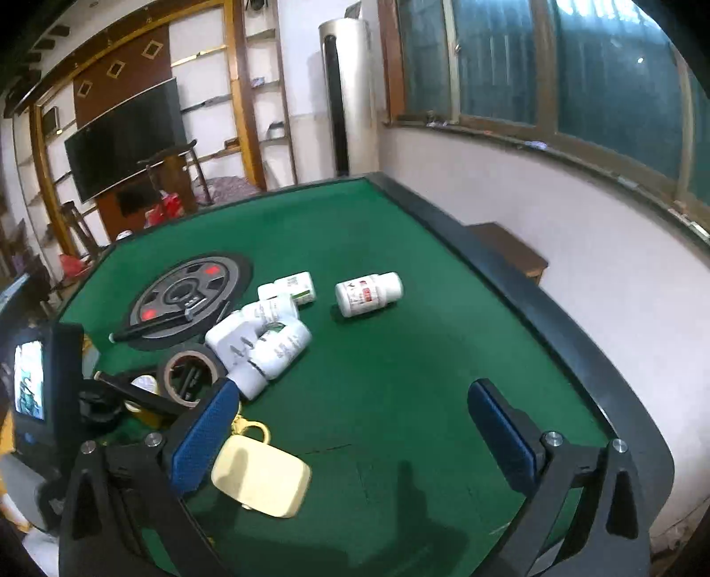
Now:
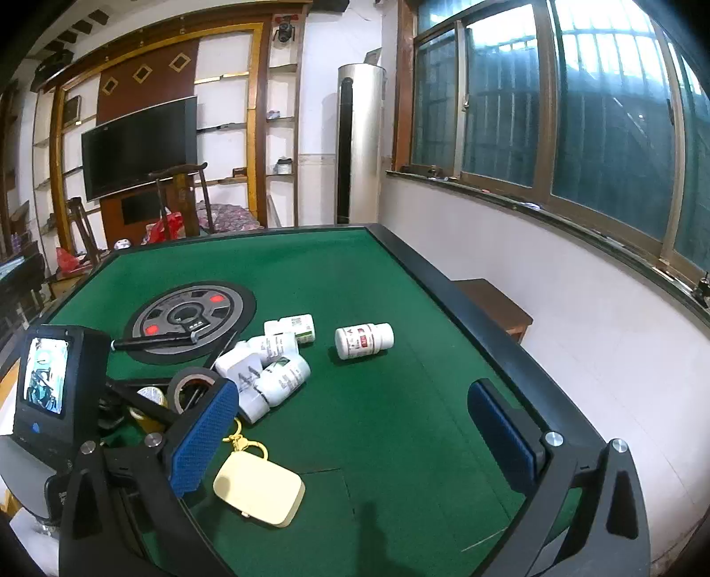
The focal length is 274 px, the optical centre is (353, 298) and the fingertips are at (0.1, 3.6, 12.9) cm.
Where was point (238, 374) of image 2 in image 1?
[231, 347]
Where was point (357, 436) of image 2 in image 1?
[367, 404]
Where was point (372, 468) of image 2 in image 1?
[385, 441]
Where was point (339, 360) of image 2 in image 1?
[343, 318]
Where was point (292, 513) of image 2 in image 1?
[297, 502]
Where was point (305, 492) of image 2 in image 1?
[312, 475]
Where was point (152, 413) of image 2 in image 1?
[148, 404]
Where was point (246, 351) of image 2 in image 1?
[238, 320]
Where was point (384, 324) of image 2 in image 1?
[390, 274]
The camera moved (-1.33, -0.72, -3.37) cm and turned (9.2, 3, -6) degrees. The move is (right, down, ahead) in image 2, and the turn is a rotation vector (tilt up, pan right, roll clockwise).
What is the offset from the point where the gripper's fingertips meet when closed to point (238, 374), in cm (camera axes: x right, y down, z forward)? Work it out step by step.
Match in image 1: (231, 347)
Lens distortion: small
Corrected for the turn = (231, 347) rotated by (-9.2, -3, 6) degrees = (201, 381)
Shift in x = 201 − 238 = -37 px
Pixels from centre = 201 − 353 = -152 px
Depth = (focal length × move right − pixels from centre × move ahead) / shift = (274 × (-1.33) − (-152) × (-3.37)) / (-37) = (-364.42 − 512.24) / (-37) = -876.66 / (-37) = 23.7 cm
Right of the camera ≈ -10.9 cm
Down from the camera ≈ 7.2 cm
Offset = (right, down, depth) − fingertips = (-10.9, 7.2, 23.7) − (0.1, 3.6, 12.9) = (-11.0, 3.6, 10.8) cm
Between the fingers? no
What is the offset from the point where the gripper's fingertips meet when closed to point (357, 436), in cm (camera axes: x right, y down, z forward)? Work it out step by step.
Match in image 1: (367, 404)
Lens distortion: too large to triangulate
Depth by eye ≈ 22.1 cm
Right of the camera ≈ 0.4 cm
Down from the camera ≈ 12.2 cm
Offset = (right, down, depth) − fingertips = (0.4, 12.2, 22.1) − (0.1, 3.6, 12.9) = (0.3, 8.6, 9.2) cm
Between the fingers? no
